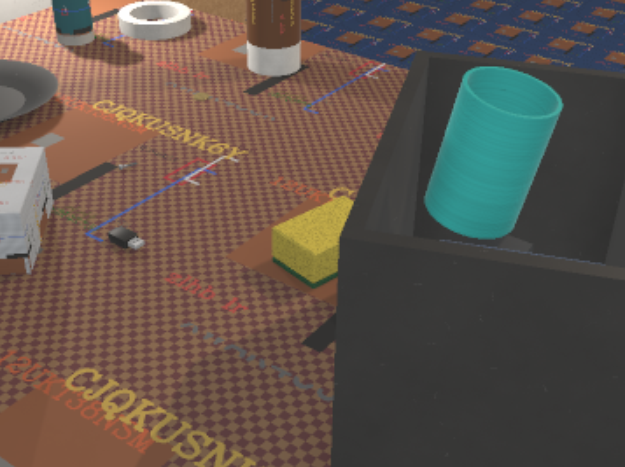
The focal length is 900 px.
Depth reading at the point at <442, 58>? Give it in cm. Roughly is fine.

75 centimetres

i need the depth for the mug located at <491, 151>
Give it in cm. Roughly is fine.

60 centimetres

Distance, the point at <305, 238> to the mug located at <491, 151>? Give it in cm. Roughly is fine.

28 centimetres

The point at <380, 413> or the point at <426, 140>: which one is farther away from the camera?

the point at <426, 140>

How far is the point at <499, 270> from me, looking through this camera? Give it in cm. Roughly is fine.

50 centimetres

Find the distance between the point at <305, 238> and the camera. Give it in cm. Roughly is fine.

84 centimetres

At what distance from the camera does the point at <356, 161> appear? Give it in cm. Roughly is fine.

105 centimetres

